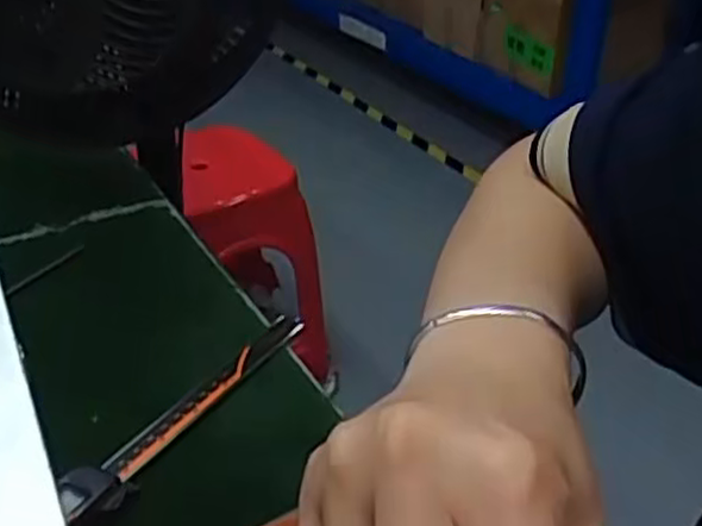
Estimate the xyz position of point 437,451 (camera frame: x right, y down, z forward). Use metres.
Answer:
(0.018, 0.040, 0.182)

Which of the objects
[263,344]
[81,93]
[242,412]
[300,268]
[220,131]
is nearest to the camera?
[242,412]

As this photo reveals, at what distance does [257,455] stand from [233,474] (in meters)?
0.015

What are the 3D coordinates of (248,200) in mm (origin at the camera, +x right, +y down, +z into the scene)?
(-133, -81, 1058)

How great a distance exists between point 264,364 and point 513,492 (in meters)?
0.281

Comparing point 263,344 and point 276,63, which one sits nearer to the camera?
point 263,344

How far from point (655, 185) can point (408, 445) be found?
203mm

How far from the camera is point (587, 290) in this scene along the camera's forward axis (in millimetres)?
364

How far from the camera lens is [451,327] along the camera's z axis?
266mm

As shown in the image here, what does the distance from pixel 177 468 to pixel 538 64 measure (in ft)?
4.915

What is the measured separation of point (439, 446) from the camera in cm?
18.2

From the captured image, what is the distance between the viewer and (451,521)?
0.580 ft

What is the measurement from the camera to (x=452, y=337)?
0.855 feet

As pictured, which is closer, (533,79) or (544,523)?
(544,523)

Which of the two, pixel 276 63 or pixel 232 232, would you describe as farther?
pixel 276 63

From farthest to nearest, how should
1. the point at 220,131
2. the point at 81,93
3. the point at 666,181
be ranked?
the point at 220,131, the point at 81,93, the point at 666,181

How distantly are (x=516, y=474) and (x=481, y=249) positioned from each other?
188mm

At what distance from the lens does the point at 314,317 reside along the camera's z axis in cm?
124.4

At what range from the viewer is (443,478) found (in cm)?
18.0

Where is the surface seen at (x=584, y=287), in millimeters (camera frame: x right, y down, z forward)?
(99, 10, 363)

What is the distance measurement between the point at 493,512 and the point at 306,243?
1008 mm

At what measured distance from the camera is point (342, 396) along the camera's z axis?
1.295 m

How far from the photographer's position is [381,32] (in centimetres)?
164.5
